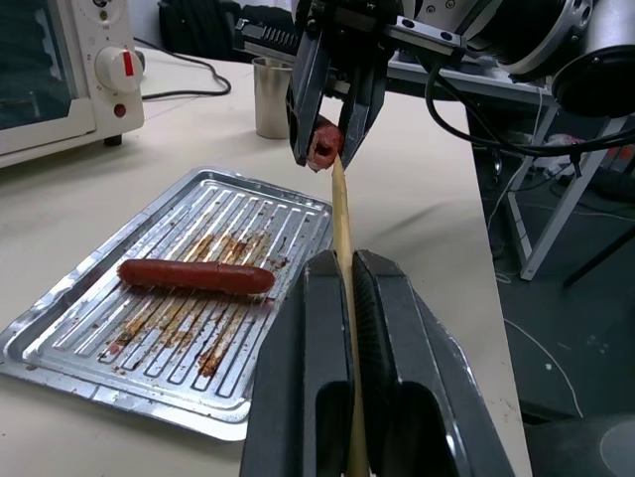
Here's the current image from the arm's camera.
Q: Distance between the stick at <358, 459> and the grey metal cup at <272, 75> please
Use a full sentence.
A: The distance separating the stick at <358, 459> and the grey metal cup at <272, 75> is roughly 44.1 centimetres.
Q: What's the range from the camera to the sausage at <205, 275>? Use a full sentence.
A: The distance between the lens and the sausage at <205, 275> is 23.8 centimetres.
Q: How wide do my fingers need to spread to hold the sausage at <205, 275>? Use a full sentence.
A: The real-world width of the sausage at <205, 275> is close to 1.5 centimetres.
